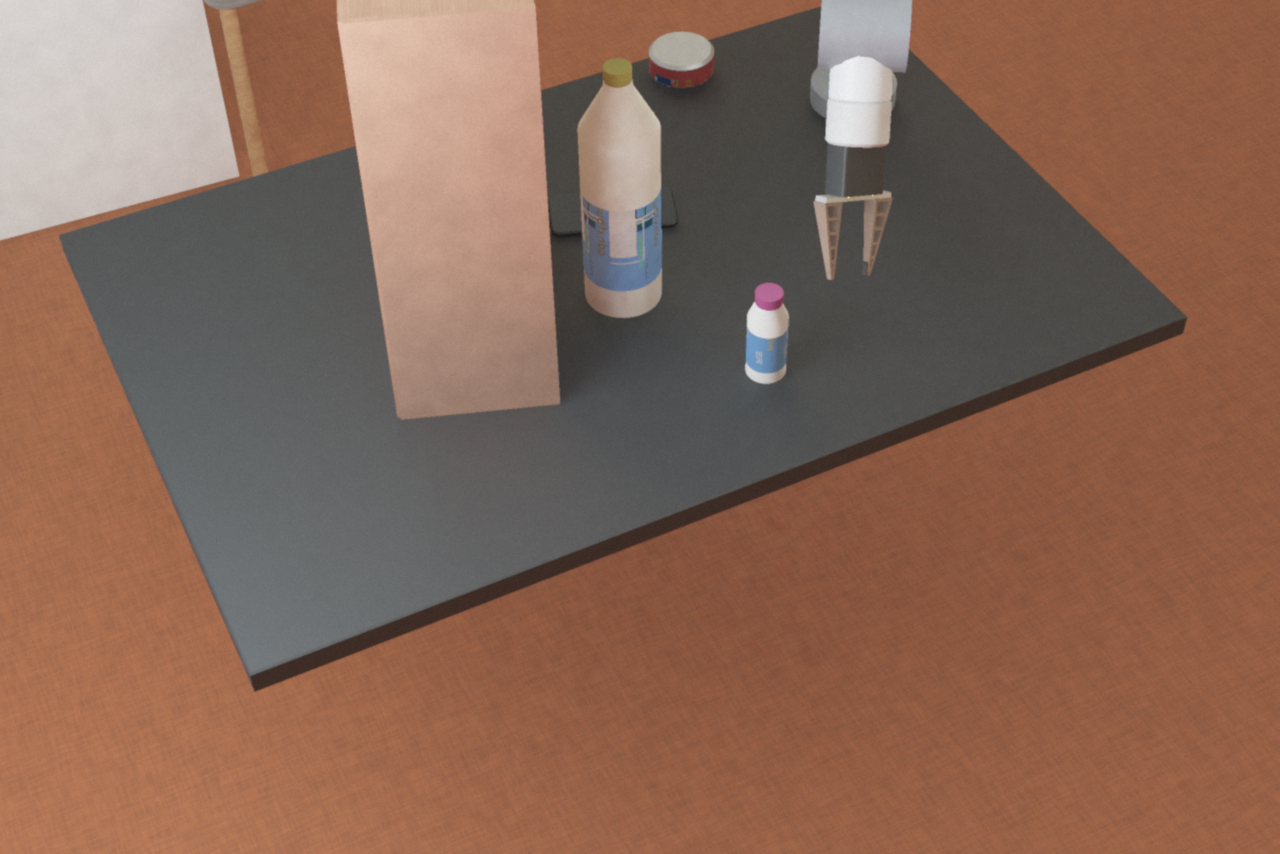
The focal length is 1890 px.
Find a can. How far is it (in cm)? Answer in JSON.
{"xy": [681, 60], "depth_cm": 242.5}
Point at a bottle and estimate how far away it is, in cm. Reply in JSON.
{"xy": [767, 335], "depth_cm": 201.0}
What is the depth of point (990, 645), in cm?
277.3
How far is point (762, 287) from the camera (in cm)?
200.1
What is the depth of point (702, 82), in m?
2.441
